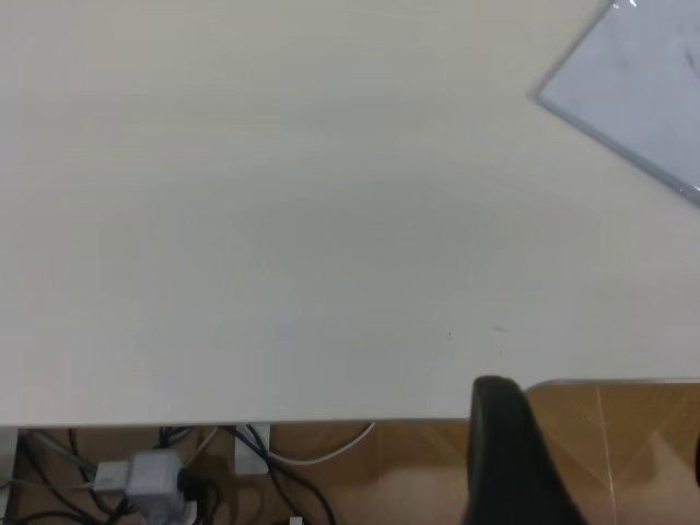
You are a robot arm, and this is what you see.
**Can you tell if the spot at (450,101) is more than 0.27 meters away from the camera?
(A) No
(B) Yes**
(B)

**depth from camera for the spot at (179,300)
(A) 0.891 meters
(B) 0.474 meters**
(B)

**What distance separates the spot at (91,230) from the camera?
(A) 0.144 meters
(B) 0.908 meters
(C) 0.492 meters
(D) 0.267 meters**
(C)

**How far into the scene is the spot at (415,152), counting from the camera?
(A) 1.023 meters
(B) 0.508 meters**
(B)

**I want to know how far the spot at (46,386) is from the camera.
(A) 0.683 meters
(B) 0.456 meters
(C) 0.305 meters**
(B)

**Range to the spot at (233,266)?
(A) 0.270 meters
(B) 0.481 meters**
(B)

